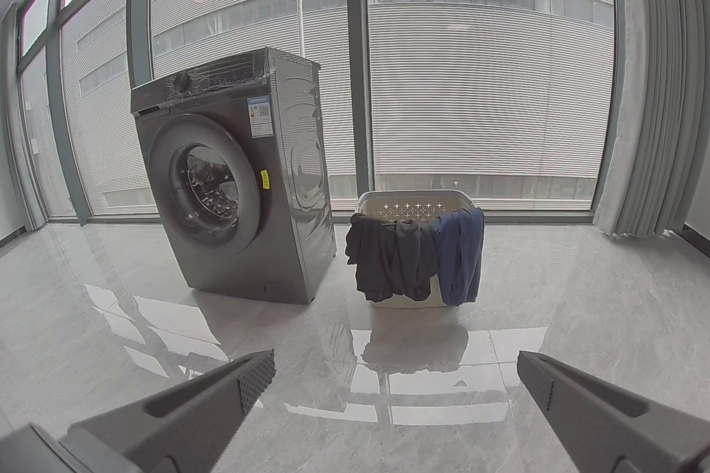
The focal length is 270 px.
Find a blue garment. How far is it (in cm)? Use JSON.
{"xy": [457, 233], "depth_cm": 72.5}
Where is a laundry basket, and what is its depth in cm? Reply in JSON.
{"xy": [420, 205], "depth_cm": 98.6}
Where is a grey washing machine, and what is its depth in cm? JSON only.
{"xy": [230, 132], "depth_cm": 65.3}
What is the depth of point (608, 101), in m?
1.211
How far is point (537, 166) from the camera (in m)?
1.422
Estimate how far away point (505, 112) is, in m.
1.309
